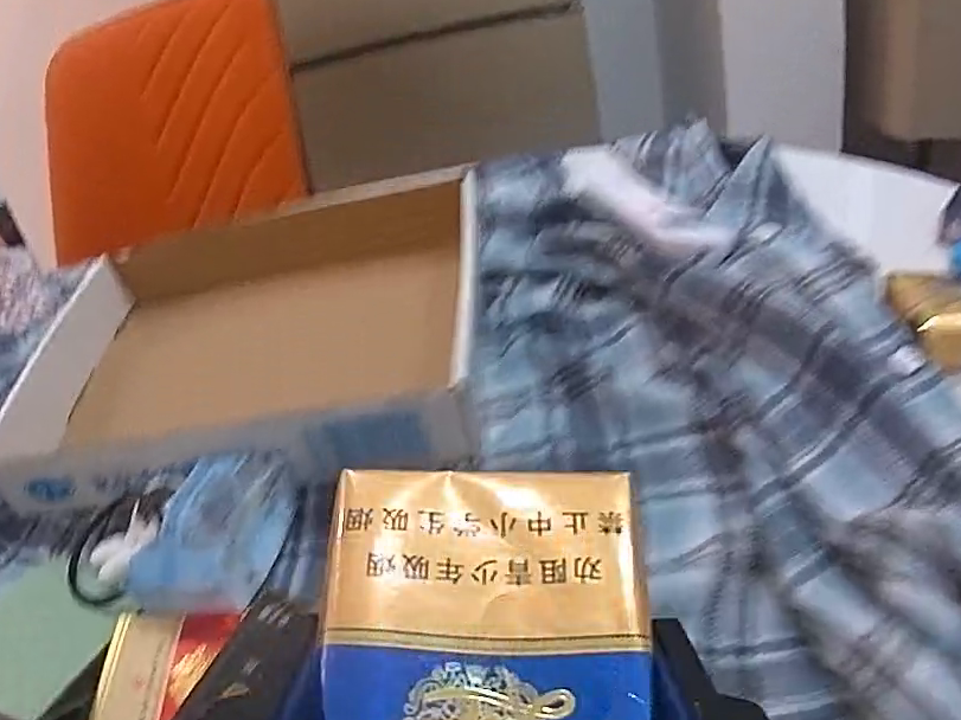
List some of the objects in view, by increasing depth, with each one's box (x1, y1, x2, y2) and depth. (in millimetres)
- blue plastic pouch: [126, 454, 297, 612]; 240 mm
- white cable: [88, 499, 161, 590]; 259 mm

